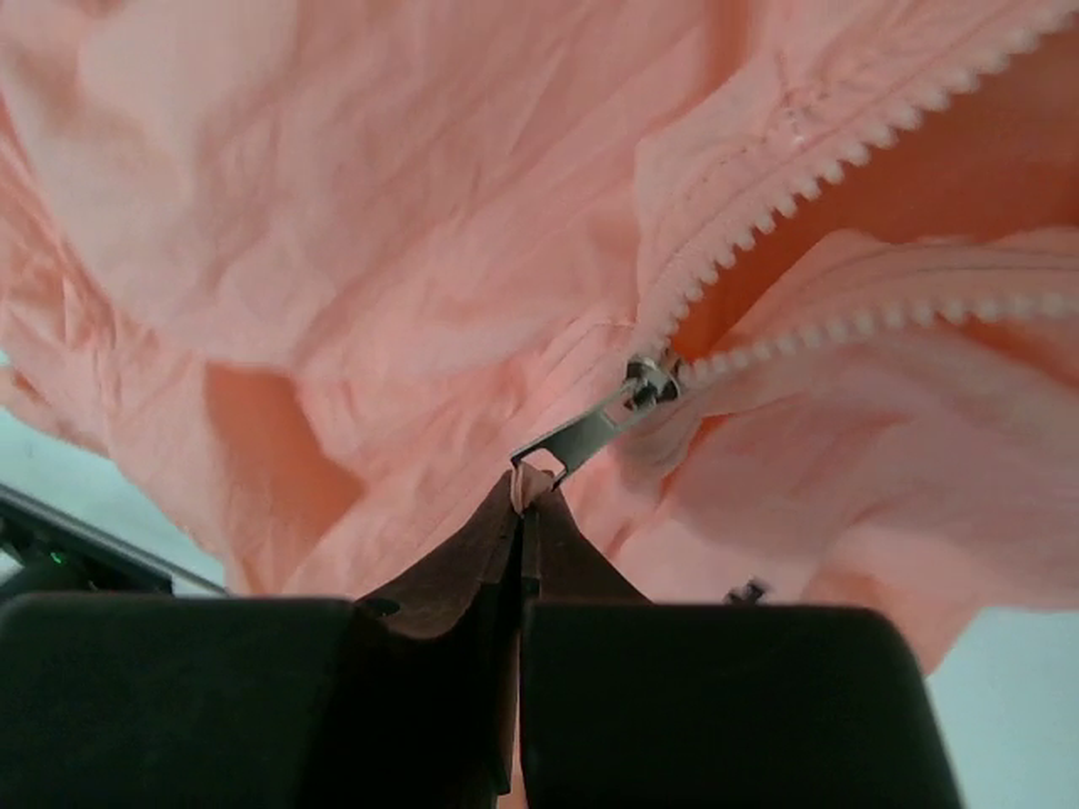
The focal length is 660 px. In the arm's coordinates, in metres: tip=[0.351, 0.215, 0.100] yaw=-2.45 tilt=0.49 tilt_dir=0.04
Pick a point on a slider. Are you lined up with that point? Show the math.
Slider: pixel (649, 385)
Where the gripper would land: (626, 347)
Gap right in the image ~ 0.019 m
Gap up in the image ~ 0.015 m (measured parallel to the ground, though from here the point appears below the landing spot)
Image right, in the arm's axes = (cos(yaw), sin(yaw)) = (cos(-2.45), sin(-2.45)) = (-0.770, -0.638)
Image up, in the arm's axes = (-sin(yaw), cos(yaw)) = (0.638, -0.770)
Move = gap right * image right + gap up * image up = 0.019 * (-0.770, -0.638) + 0.015 * (0.638, -0.770) = (-0.005, -0.024) m
New position = tip + move = (0.351, 0.215) + (-0.005, -0.024) = (0.346, 0.191) m
Length of the move = sqrt((-0.005)**2 + (-0.024)**2) = 0.025 m
Lined up (within 0.02 m)? 0.025 >= 0.02, so no
